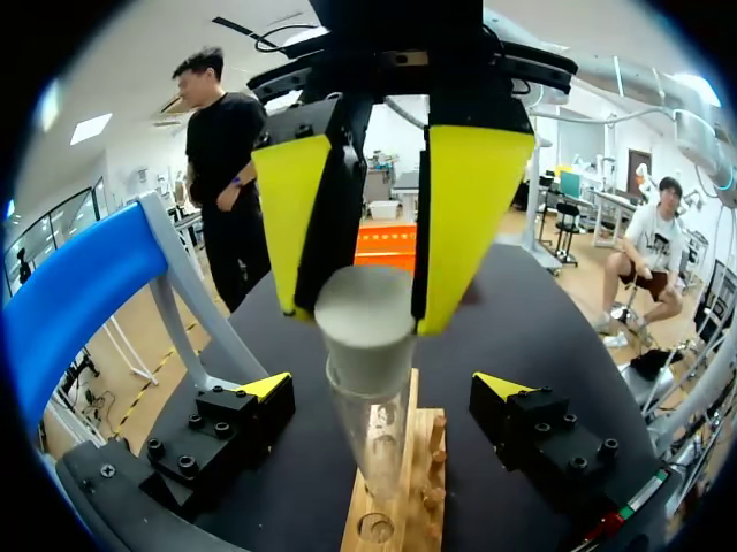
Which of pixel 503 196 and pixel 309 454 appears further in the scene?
pixel 309 454

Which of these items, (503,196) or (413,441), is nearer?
(503,196)

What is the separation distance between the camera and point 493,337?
337 millimetres

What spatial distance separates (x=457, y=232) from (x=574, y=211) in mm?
2985

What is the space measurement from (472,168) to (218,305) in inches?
94.11

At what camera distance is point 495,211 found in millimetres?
64

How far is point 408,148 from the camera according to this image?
4283 millimetres

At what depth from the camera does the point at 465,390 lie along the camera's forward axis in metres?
0.265

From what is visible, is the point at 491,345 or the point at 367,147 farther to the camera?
the point at 367,147

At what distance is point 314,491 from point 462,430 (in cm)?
16.6

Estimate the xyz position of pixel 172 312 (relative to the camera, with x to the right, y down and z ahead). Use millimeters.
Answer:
(-229, 27, 195)

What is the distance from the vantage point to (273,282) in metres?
0.530

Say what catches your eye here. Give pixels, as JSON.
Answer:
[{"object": "pale stopper", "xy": [363, 329]}, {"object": "test tube", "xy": [371, 442]}]

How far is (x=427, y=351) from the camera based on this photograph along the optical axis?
32.8cm

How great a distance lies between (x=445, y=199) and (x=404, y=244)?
18.67 inches

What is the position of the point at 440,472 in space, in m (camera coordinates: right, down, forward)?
(0.055, 0.169, 0.172)

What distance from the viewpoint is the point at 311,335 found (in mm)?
372

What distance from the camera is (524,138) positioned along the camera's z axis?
6.1cm
